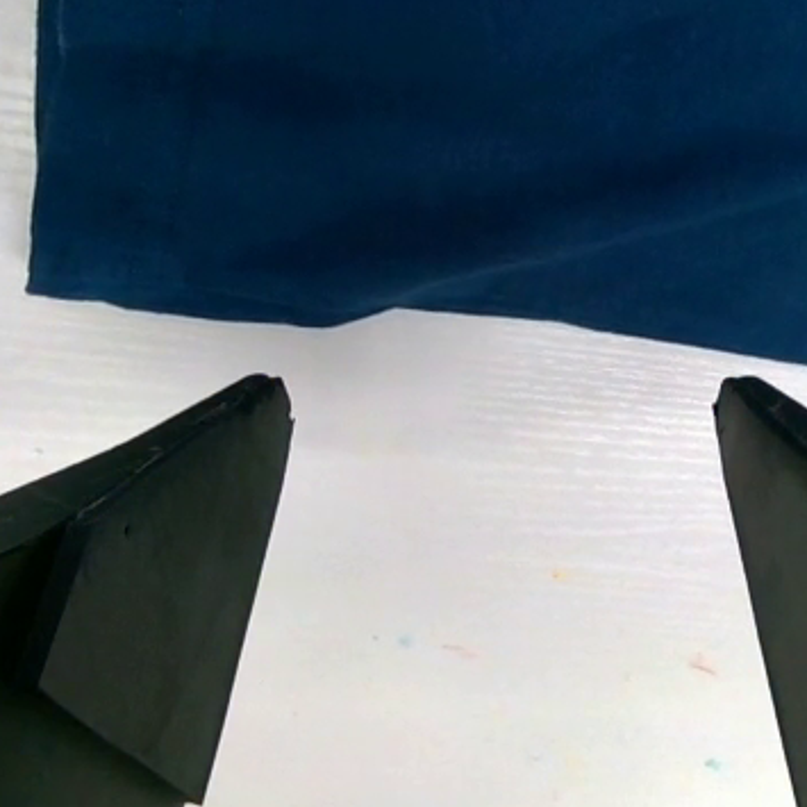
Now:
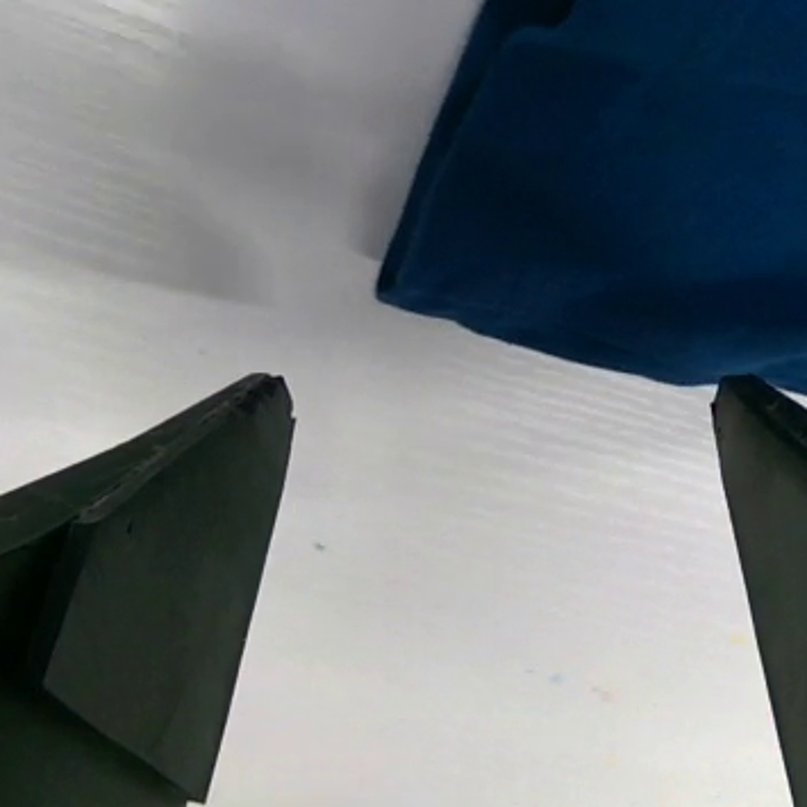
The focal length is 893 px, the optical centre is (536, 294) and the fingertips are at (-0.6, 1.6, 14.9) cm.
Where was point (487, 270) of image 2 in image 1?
[103, 250]
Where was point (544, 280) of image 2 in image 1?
[163, 252]
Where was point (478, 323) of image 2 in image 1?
[123, 300]
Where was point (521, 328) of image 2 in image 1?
[161, 296]
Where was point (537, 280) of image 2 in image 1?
[158, 253]
